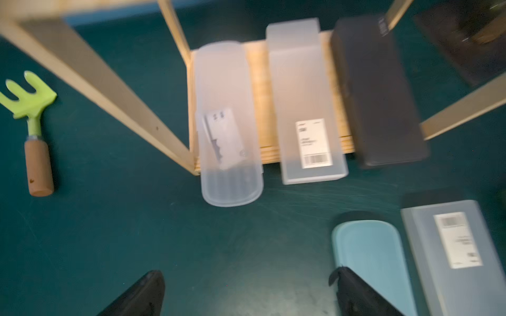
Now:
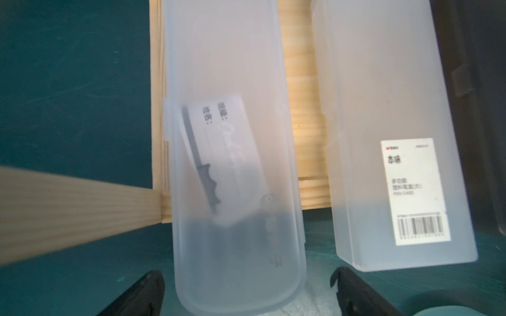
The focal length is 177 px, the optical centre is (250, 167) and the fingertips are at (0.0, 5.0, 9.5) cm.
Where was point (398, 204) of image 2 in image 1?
[304, 149]
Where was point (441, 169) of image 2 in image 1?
[327, 132]
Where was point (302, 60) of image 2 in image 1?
[266, 88]
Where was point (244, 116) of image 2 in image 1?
[232, 116]
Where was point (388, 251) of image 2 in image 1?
[299, 171]
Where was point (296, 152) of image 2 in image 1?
[260, 133]
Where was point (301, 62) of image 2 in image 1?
[265, 89]
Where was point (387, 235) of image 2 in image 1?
[299, 164]
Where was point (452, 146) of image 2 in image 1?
[334, 121]
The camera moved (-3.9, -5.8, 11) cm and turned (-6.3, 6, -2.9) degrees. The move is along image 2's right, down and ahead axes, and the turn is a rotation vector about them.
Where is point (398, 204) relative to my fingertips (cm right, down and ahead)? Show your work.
In image 1: (304, 149)
Lens distortion: small
Without the rotation = (304, 149) rotated by (6.3, -6, 2.9) degrees = (286, 132)
Shift in x = 286 - 398 = -112 px
Pixels from centre = 286 - 250 = 36 px
Depth = (focal length * move right - pixels from centre * move ahead) / shift = (177 * (-3.9) - 36 * 11) / (-112) = (-690.3 - 396) / (-112) = -1086.3 / (-112) = 9.7 cm
Right of the camera = (x - centre x) * depth / focal length = (398 - 250) * 9.7 / 177 = 8.1 cm
Down from the camera = (y - centre y) * depth / focal length = (204 - 167) * 9.7 / 177 = 2.0 cm
Offset = (right, down, depth) - fingertips = (8.1, 2.0, 9.7) - (0.0, 5.0, 9.5) = (8.1, -3.0, 0.2) cm
Between the fingers? no
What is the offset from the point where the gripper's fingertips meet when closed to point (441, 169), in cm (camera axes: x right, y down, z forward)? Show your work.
In image 1: (327, 132)
Lens distortion: small
Without the rotation = (327, 132) rotated by (6.3, -6, 2.9) degrees = (310, 117)
Shift in x = 310 - 441 = -131 px
Pixels from centre = 310 - 250 = 60 px
Depth = (focal length * move right - pixels from centre * move ahead) / shift = (177 * (-3.9) - 60 * 11) / (-131) = (-690.3 - 660) / (-131) = -1350.3 / (-131) = 10.3 cm
Right of the camera = (x - centre x) * depth / focal length = (441 - 250) * 10.3 / 177 = 11.1 cm
Down from the camera = (y - centre y) * depth / focal length = (169 - 167) * 10.3 / 177 = 0.1 cm
Offset = (right, down, depth) - fingertips = (11.1, 0.1, 10.3) - (0.0, 5.0, 9.5) = (11.1, -4.9, 0.8) cm
Between the fingers? no
